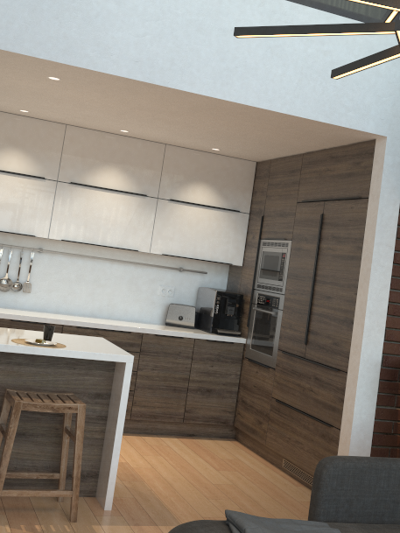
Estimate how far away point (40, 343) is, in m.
4.300
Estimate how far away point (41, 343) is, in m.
4.344
